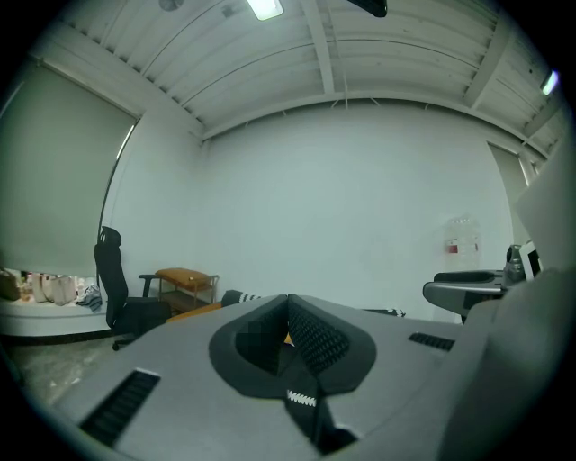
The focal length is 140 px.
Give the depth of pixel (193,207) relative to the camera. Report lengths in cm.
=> around 164.5 centimetres
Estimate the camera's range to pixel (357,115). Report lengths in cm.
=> around 115.4 centimetres
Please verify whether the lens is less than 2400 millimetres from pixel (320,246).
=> yes
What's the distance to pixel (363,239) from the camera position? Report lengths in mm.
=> around 997 millimetres
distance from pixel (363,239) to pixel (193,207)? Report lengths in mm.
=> around 2013 millimetres
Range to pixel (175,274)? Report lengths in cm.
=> around 113.8 centimetres
